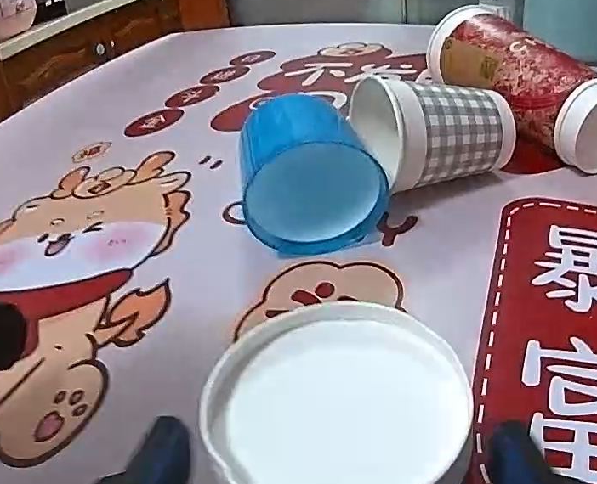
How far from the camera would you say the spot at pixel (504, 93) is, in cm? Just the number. 34.9
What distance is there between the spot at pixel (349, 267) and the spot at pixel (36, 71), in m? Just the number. 1.569
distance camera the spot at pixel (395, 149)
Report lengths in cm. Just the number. 28.6
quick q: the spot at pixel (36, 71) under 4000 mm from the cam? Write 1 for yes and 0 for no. 1
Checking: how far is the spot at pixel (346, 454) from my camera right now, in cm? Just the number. 9.2
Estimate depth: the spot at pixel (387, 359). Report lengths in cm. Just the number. 10.9
